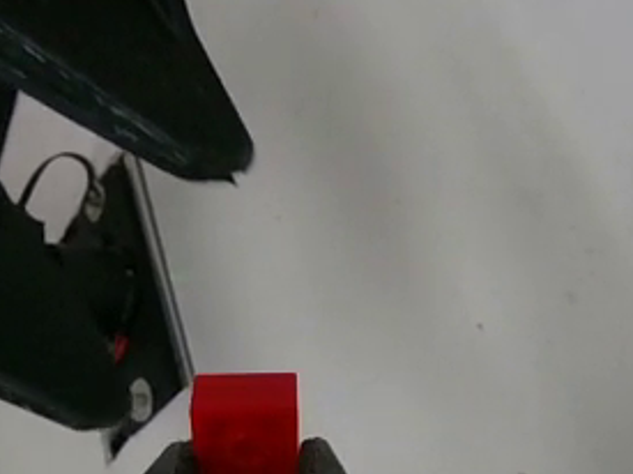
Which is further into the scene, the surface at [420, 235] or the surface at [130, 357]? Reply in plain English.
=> The surface at [130, 357] lies farther out.
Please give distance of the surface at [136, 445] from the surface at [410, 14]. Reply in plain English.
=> Roughly 0.344 meters in a straight line.
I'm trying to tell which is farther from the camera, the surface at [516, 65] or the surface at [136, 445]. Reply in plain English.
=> My answer is the surface at [136, 445].
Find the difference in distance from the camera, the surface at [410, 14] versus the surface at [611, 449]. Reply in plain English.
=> Around 0.120 meters, I think.
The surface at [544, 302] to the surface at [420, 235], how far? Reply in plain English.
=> Just about 0.080 meters.
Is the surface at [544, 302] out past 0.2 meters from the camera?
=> yep
